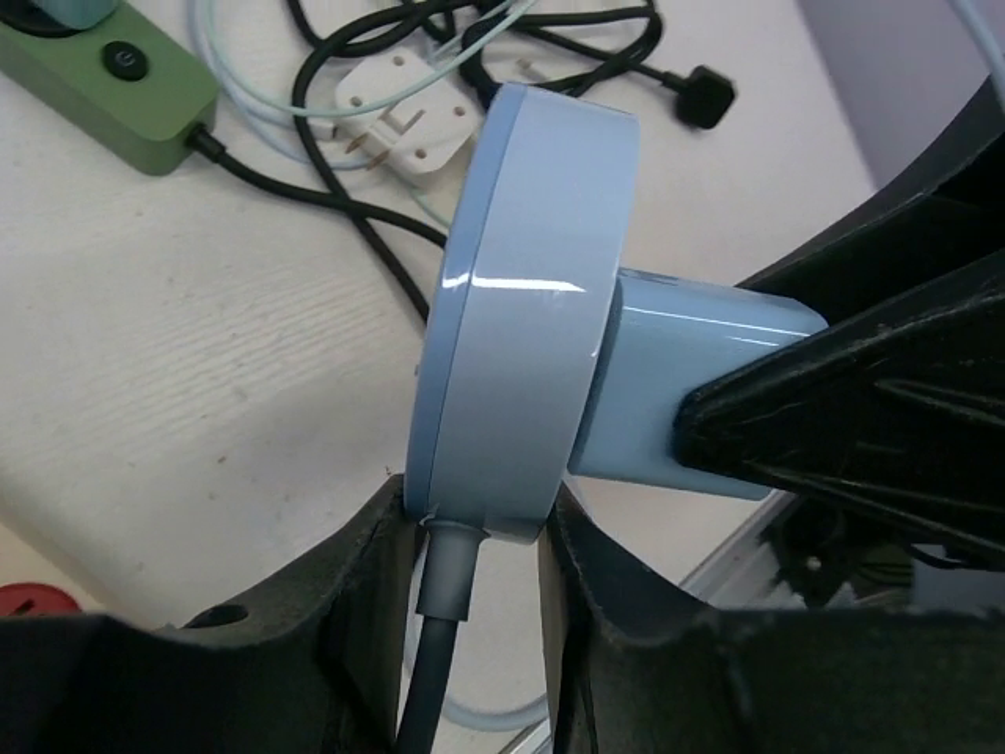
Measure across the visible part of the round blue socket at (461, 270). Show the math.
Physical size ≈ 8.0 cm
Edge pixels: (405, 507), (505, 87)
Size in the image = √((505 - 405)² + (507 - 87)²) = 432 px
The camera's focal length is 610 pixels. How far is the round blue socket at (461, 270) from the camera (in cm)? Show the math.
Distance from the camera = focal length × physical size / size in the image = 610 × 8.0 / 432 = 11.3 cm
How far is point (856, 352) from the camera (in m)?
0.10
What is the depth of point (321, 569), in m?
0.09
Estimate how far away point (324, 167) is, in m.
0.30
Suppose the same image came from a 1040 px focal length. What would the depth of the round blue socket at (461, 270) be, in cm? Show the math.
Distance from the camera = focal length × physical size / size in the image = 1040 × 8.0 / 432 = 19.3 cm
